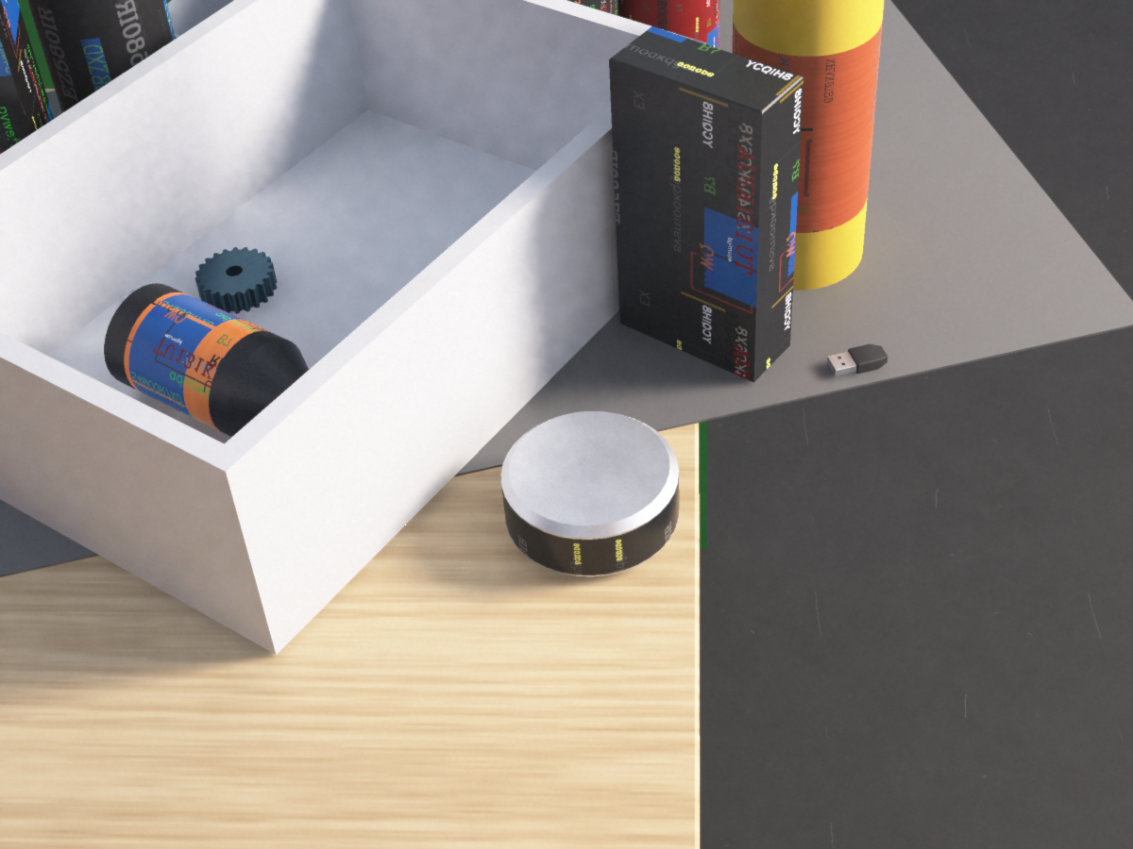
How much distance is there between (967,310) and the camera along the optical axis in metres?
0.923

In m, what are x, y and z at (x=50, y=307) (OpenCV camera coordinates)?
(-0.282, -0.064, 0.923)

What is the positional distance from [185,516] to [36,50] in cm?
89.4

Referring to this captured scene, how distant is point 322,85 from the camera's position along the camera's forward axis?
1047mm

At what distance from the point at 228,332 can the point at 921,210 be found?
16.16 inches

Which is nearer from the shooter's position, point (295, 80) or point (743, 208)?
point (743, 208)

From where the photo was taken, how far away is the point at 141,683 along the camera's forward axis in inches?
30.31

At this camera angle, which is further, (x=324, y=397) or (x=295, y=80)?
(x=295, y=80)

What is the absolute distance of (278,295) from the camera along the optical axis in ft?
3.152

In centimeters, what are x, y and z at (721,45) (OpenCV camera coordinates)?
(10.4, -25.4, 113.3)

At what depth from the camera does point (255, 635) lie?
0.776 m

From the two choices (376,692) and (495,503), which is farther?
(495,503)

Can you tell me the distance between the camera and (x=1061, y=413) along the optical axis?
6.658 ft

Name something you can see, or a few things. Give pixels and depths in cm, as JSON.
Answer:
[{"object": "can", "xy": [590, 493], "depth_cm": 79.2}, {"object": "box", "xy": [705, 198], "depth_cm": 83.0}]

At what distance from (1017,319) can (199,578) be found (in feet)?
1.491

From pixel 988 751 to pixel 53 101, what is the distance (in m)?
1.091

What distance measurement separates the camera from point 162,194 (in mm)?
964

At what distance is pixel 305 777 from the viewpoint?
0.728 meters
